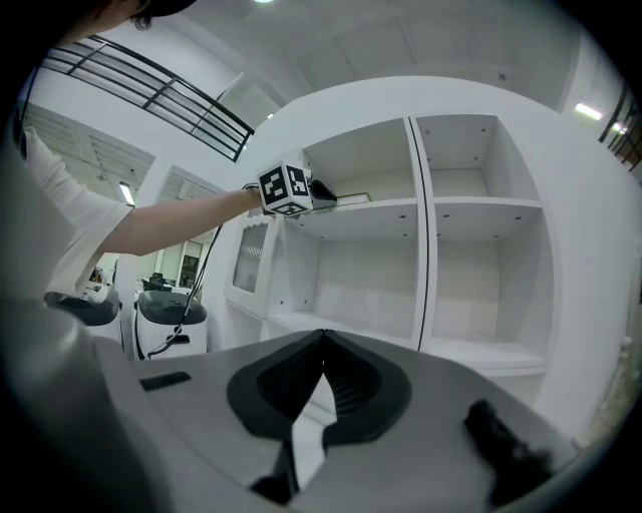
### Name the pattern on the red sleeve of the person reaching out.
The sleeve is white, not red.

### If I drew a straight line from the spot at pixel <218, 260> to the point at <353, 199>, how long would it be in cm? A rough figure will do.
About 152 cm.

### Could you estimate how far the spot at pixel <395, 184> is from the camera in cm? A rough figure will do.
55 cm from the camera.

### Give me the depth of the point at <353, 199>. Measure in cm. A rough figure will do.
Roughly 36 cm from the viewpoint.

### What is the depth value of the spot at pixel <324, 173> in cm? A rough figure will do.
66 cm, roughly.

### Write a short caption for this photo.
Reaching into a white cabinet

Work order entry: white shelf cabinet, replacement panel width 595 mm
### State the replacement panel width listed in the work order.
The listed replacement panel width is 595 mm.

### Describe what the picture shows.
A fisheye view past a dark gripper shows a person in a white top reaching toward a white shelving cabinet with a device that has black-and-white square markers on it.

